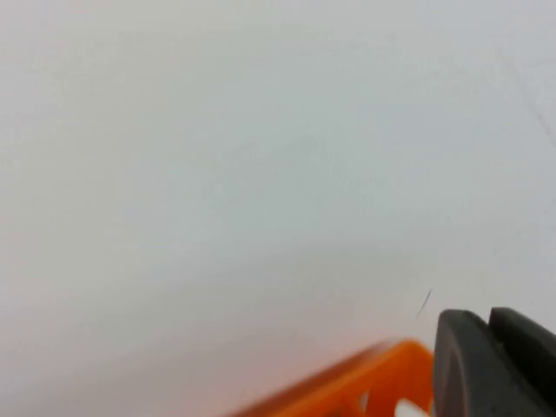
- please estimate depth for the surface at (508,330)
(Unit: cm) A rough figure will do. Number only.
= 10
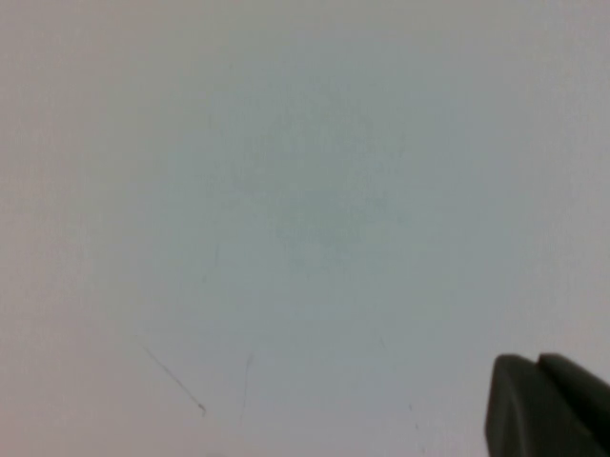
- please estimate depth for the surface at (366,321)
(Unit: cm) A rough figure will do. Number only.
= 48
